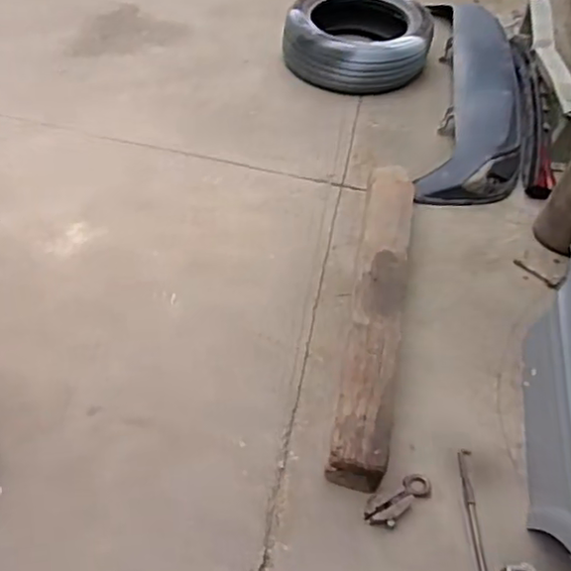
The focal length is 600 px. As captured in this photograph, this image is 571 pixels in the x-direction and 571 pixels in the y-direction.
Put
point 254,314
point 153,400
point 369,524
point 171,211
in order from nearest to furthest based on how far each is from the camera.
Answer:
point 369,524 → point 153,400 → point 254,314 → point 171,211

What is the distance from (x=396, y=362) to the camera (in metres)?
1.70

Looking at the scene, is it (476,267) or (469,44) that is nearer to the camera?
(476,267)

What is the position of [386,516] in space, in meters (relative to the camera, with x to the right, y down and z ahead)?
(0.230, 0.556, 1.467)

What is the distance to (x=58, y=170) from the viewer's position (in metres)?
2.13

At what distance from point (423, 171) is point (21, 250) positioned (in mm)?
1441

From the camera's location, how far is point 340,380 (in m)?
1.62

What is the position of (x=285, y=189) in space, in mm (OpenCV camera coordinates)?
(-16, -342, 2238)

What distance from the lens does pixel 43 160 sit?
214.2 centimetres

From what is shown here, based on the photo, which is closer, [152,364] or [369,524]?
[369,524]

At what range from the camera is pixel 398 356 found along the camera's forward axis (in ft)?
5.62

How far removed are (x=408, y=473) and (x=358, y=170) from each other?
113.9cm

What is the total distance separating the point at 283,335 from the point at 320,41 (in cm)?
126.5

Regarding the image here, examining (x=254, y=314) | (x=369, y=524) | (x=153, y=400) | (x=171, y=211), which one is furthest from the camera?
(x=171, y=211)

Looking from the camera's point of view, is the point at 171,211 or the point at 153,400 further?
the point at 171,211

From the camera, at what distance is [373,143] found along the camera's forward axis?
241.9 cm

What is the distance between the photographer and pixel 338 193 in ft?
7.31

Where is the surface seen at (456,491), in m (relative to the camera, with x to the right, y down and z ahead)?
(0.413, 0.519, 1.579)

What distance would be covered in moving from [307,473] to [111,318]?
2.449 ft

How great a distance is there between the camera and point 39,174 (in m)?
2.09

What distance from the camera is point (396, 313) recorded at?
1.75 metres

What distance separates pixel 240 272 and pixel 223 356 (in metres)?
0.32

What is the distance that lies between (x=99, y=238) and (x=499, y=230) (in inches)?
53.08
